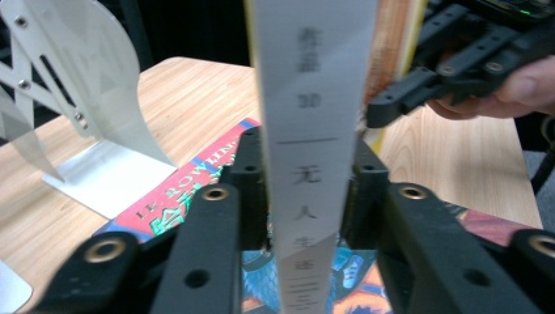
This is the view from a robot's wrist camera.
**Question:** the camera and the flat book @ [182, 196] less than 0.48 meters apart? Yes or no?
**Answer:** yes

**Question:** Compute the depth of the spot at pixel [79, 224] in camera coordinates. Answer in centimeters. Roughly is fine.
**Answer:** 27 centimeters

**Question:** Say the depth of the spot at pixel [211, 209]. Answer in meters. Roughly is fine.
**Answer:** 0.07 meters

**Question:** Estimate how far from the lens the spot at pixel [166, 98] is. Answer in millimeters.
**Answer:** 451 millimeters

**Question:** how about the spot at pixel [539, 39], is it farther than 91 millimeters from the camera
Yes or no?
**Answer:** yes

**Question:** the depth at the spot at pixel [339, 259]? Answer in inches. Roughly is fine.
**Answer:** 7 inches

